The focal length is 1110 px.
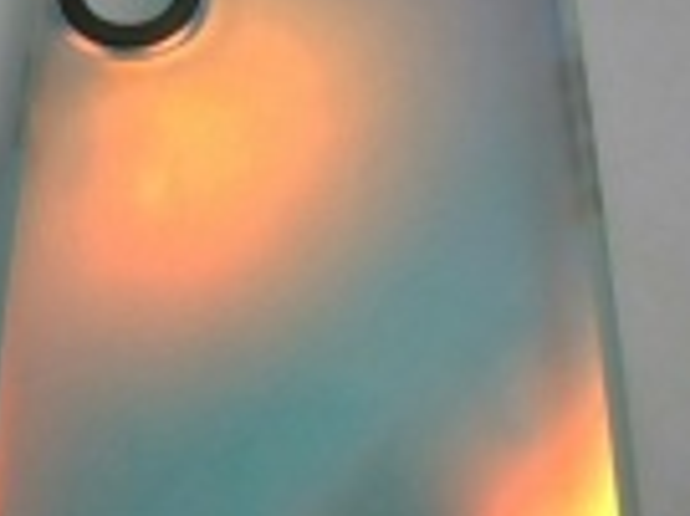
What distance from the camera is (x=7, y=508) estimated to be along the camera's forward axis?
120 millimetres

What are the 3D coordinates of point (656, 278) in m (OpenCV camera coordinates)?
(0.038, 0.003, 0.156)

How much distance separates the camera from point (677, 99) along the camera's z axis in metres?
0.17

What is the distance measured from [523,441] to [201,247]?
1.71 inches

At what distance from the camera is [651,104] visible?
0.17 meters

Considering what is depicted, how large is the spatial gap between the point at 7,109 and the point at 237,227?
3.8 cm

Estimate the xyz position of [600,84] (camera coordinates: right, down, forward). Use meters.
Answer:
(0.034, -0.024, 0.168)

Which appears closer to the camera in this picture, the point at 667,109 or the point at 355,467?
the point at 355,467

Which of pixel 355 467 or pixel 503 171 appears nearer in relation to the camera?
pixel 355 467

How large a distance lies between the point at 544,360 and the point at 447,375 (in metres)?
0.01

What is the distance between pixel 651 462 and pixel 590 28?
0.210 feet

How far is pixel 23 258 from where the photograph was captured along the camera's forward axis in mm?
132

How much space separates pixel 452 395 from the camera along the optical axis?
0.446ft

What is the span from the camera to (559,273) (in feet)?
0.48

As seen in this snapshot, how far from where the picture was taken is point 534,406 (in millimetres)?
137

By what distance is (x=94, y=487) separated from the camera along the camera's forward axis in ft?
0.40

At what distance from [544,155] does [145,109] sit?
52 millimetres

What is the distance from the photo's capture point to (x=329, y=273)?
13.9 centimetres

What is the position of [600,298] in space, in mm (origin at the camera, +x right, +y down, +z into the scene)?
(30, 5, 147)

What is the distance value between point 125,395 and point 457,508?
3.9 centimetres
